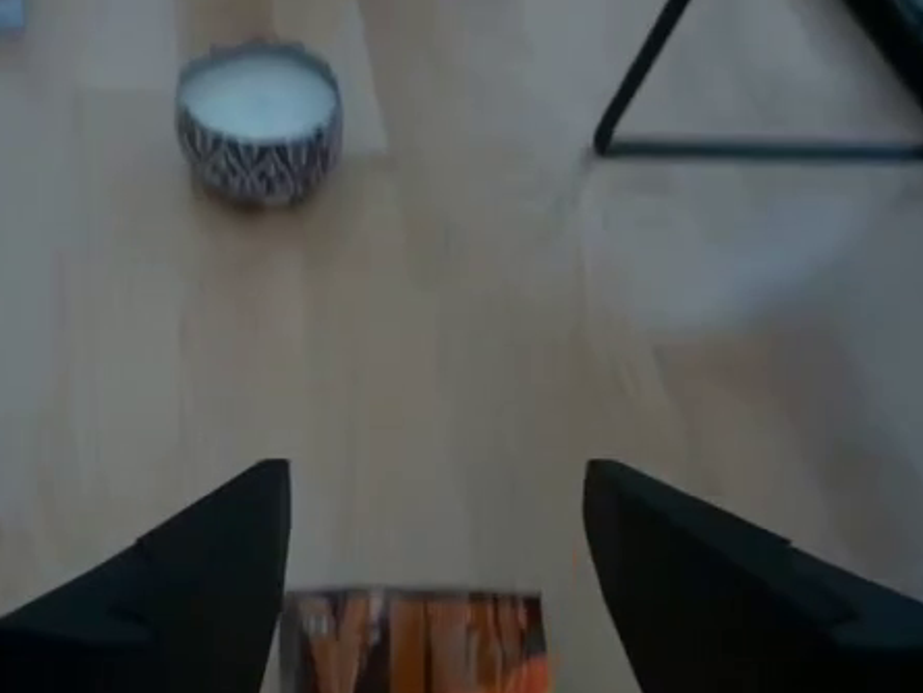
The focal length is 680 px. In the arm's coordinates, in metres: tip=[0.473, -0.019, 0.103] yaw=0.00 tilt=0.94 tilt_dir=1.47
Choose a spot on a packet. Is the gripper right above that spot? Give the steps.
Packet: pixel (420, 660)
Going straight down, the gripper lands at: (373, 611)
Offset right in the picture ≈ 0.012 m
Offset up in the picture ≈ -0.012 m
Picture right, in the arm's axes = (cos(yaw), sin(yaw)) = (cos(0.00), sin(0.00)) = (1.000, 0.000)
Picture up, in the arm's axes = (-sin(yaw), cos(yaw)) = (0.000, 1.000)
Move = offset right × picture right + offset up × picture up = 0.012 × (1.000, 0.000) + (-0.012) × (0.000, 1.000) = (0.012, -0.012) m
Goal = tip + move = (0.473, -0.019) + (0.012, -0.012) = (0.485, -0.031) m
Length of the move = √(0.012² + (-0.012)²) = 0.017 m
Lined up (within 0.02 m)? 0.017 < 0.02, so yes
